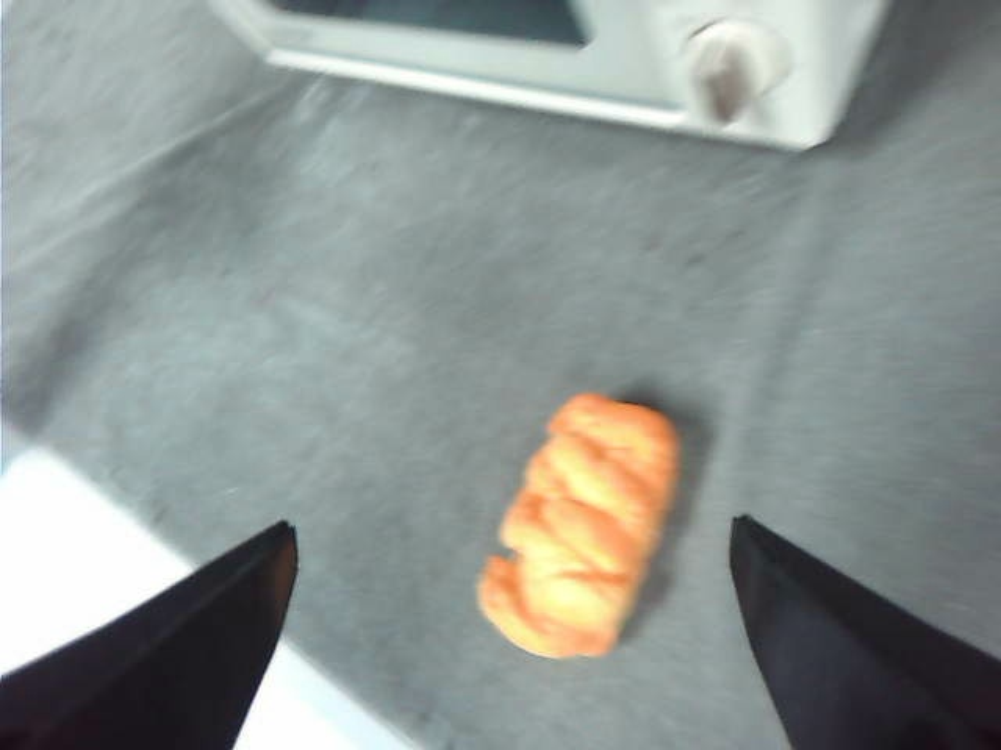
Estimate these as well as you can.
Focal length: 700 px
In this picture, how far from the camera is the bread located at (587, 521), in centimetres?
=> 27.6 cm
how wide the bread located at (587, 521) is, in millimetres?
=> 61 mm
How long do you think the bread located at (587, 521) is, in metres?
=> 0.106 m
